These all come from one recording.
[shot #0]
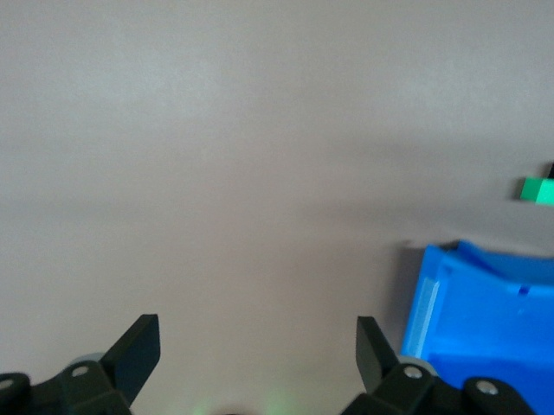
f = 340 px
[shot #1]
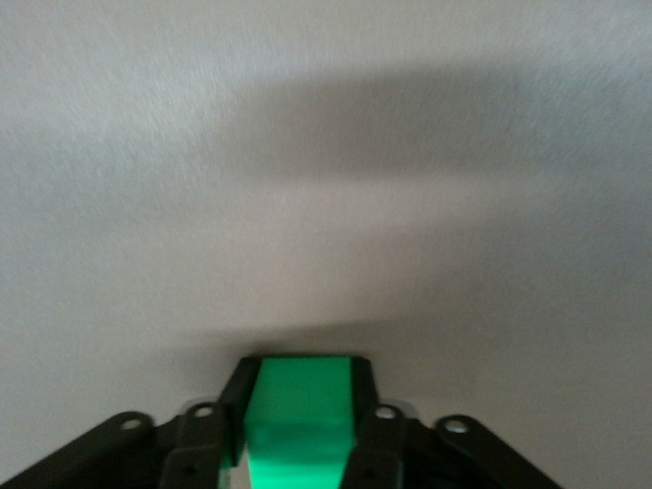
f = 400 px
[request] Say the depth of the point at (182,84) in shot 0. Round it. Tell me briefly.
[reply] Close to 19 inches.
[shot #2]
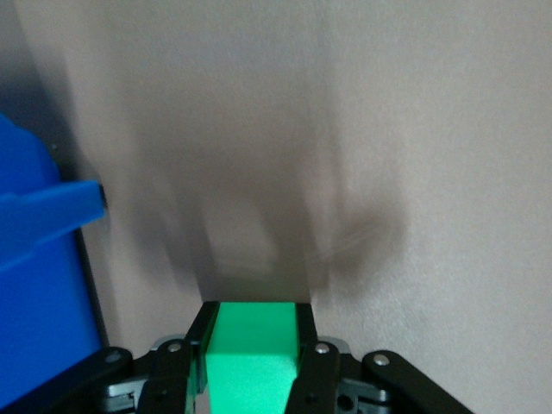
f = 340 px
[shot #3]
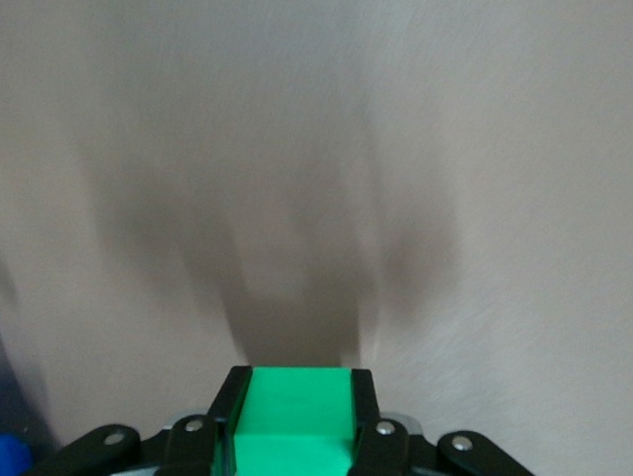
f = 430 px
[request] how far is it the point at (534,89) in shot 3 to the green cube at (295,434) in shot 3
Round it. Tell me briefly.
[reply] They're about 6 inches apart.
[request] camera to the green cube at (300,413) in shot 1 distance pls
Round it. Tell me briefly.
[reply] Roughly 5 inches.
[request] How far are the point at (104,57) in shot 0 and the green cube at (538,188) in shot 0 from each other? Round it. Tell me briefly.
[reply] About 26 inches.
